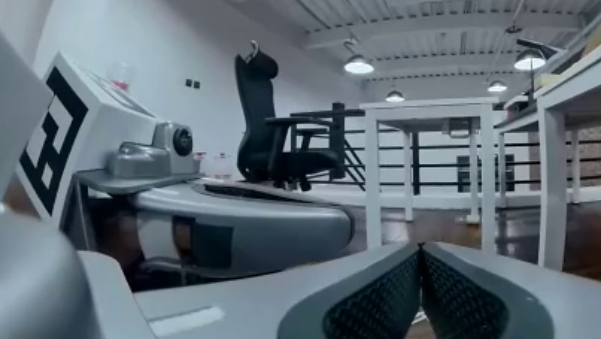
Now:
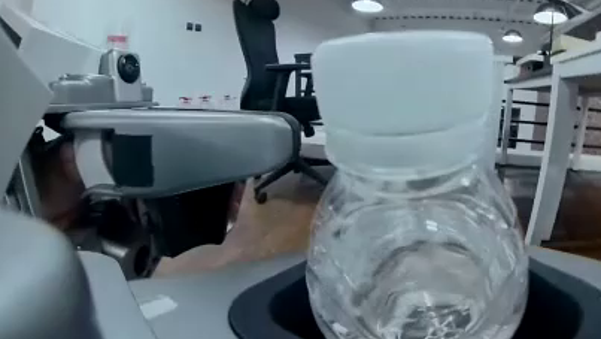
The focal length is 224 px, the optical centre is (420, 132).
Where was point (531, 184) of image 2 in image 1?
[535, 222]
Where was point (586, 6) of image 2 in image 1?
[562, 47]
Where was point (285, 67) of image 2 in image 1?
[283, 121]
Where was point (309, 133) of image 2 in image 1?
[307, 187]
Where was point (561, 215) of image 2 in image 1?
[570, 248]
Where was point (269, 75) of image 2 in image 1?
[267, 129]
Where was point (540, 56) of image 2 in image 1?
[524, 96]
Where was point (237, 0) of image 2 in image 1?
[239, 57]
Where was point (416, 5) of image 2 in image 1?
[404, 65]
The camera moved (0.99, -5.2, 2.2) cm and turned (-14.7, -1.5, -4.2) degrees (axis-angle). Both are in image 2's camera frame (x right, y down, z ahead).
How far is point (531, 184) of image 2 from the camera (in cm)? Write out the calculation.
Match in image 1: (535, 222)
Lens distortion: too large to triangulate
Depth by eye ≈ 154.3 cm
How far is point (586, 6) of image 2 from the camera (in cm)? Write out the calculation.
Match in image 1: (562, 47)
Lens distortion: too large to triangulate
Depth by eye ≈ 367.6 cm
